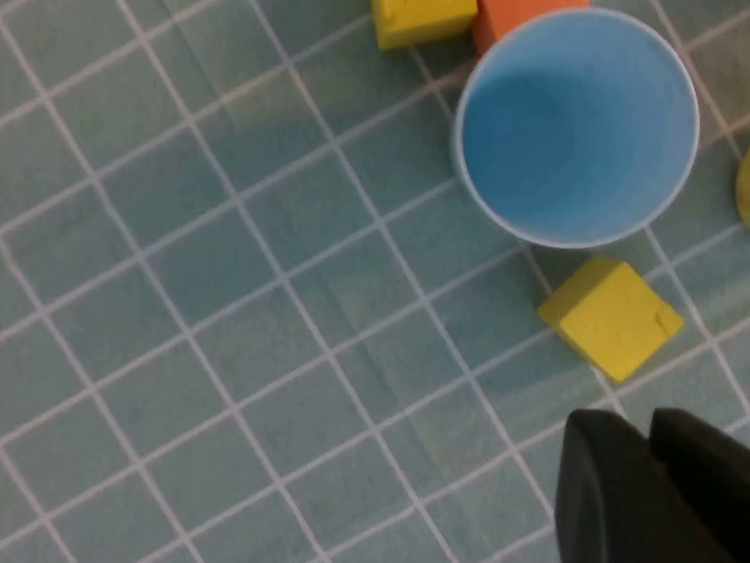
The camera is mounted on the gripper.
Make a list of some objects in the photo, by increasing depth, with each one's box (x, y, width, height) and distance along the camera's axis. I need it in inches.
1. yellow block: [539, 256, 145, 126], 12.1 in
2. blue cup: [452, 9, 248, 239], 12.8 in

